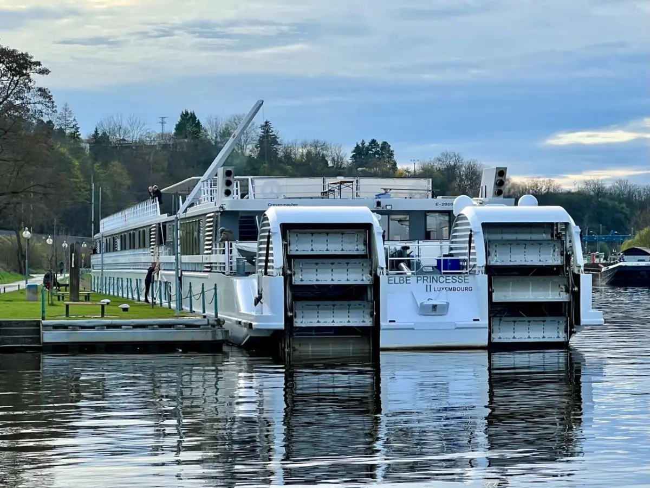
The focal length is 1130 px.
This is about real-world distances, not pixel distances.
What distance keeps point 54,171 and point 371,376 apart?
4981 centimetres

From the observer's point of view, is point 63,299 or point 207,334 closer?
point 207,334

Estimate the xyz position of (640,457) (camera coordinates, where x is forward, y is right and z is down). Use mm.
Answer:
(14836, 4141, 2805)

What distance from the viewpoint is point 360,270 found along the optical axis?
95.8 feet

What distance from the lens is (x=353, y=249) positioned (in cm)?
2969

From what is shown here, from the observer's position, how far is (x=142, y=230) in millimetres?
55719

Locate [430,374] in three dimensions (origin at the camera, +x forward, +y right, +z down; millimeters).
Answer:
(24391, 2273, 2811)

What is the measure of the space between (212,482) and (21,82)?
183ft

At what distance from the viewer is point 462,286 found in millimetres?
28531

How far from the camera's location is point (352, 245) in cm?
2973

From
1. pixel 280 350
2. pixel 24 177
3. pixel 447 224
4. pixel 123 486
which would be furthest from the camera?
pixel 24 177

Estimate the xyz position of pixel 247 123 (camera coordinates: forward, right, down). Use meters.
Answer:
(45.28, -3.11, -4.81)

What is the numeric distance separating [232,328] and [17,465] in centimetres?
1731

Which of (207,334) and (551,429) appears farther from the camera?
(207,334)

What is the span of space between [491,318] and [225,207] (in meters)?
10.1

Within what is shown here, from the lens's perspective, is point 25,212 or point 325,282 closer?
point 325,282

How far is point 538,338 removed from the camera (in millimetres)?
29969

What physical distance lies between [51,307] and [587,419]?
24516 millimetres

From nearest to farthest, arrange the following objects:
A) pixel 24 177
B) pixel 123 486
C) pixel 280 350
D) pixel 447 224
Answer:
pixel 123 486
pixel 280 350
pixel 447 224
pixel 24 177

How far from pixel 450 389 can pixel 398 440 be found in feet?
18.9

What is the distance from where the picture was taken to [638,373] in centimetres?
2503

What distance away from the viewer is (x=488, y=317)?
29.2 metres

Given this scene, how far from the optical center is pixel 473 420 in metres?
18.1
